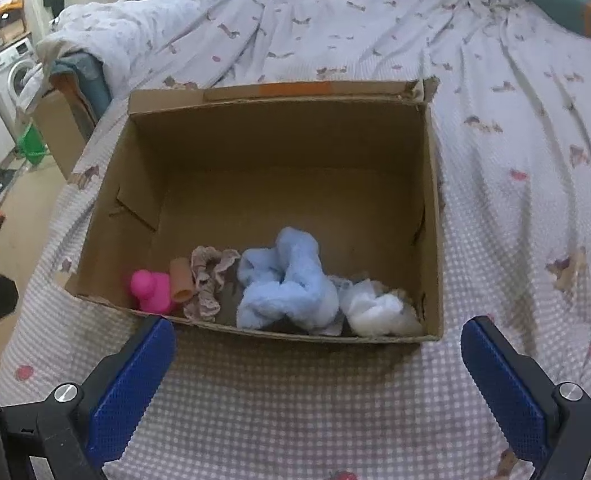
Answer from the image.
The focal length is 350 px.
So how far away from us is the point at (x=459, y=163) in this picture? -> Approximately 390 mm.
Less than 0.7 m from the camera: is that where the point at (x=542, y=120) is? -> yes
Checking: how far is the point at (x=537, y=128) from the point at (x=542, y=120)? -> Around 35 mm.
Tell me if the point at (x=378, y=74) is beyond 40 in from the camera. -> no
